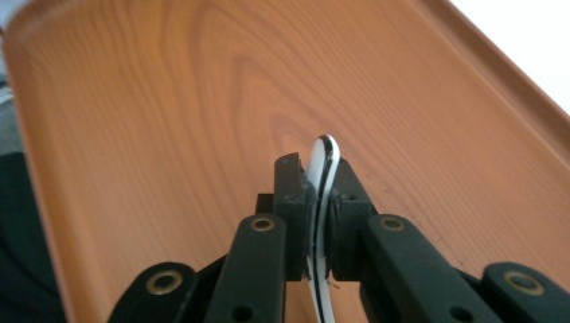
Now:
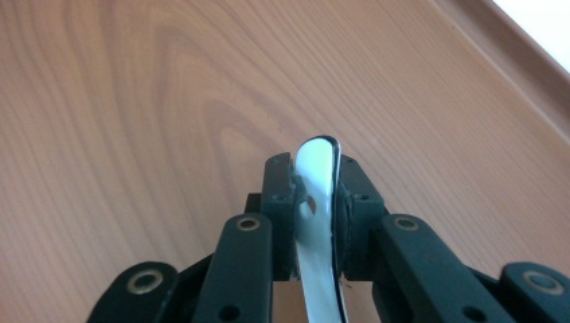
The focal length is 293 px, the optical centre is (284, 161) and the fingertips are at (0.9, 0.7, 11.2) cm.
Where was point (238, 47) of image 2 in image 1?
[297, 73]
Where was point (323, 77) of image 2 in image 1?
[363, 99]
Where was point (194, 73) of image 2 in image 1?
[261, 92]
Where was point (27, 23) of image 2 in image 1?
[132, 50]
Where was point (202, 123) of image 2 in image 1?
[267, 130]
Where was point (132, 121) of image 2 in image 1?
[212, 127]
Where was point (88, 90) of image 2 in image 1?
[178, 102]
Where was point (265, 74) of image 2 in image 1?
[318, 95]
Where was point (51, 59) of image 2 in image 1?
[150, 77]
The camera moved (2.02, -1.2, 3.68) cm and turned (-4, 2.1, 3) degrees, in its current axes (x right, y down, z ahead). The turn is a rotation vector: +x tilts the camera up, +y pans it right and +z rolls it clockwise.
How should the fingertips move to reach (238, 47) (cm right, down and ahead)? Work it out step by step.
In image 1: (297, 73)
Lens distortion: small
Corrected for the turn = (297, 73) rotated by (4, -2.1, -3) degrees = (281, 50)
Parallax in x = 281 - 238 = 43 px
Pixels from centre = 281 - 284 = -3 px
Depth = (focal length · move right - pixels from centre · move ahead) / parallax = (293 · 2.02 - (-3) · 3.68) / 43 = (591.86 - (-11.04)) / 43 = 602.9 / 43 = 14.0 cm
Right of the camera = (x - centre x) · depth / focal length = (238 - 284) · 14.0 / 293 = -2.2 cm
Down from the camera = (y - centre y) · depth / focal length = (47 - 161) · 14.0 / 293 = -5.4 cm
From the fingertips = (right, down, depth) - fingertips = (-2.2, -5.4, 14.0) - (0.9, 0.7, 11.2) = (-3.1, -6.1, 2.8) cm
Between the fingers? no
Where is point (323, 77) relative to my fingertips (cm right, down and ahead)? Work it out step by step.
In image 1: (363, 99)
Lens distortion: small
Corrected for the turn = (363, 99) rotated by (4, -2.1, -3) degrees = (349, 74)
Parallax in x = 349 - 323 = 26 px
Pixels from centre = 349 - 284 = 65 px
Depth = (focal length · move right - pixels from centre · move ahead) / parallax = (293 · 2.02 - 65 · 3.68) / 26 = (591.86 - 239.2) / 26 = 352.66 / 26 = 13.6 cm
Right of the camera = (x - centre x) · depth / focal length = (323 - 284) · 13.6 / 293 = 1.8 cm
Down from the camera = (y - centre y) · depth / focal length = (77 - 161) · 13.6 / 293 = -3.9 cm
From the fingertips = (right, down, depth) - fingertips = (1.8, -3.9, 13.6) - (0.9, 0.7, 11.2) = (0.9, -4.6, 2.4) cm
Between the fingers? no
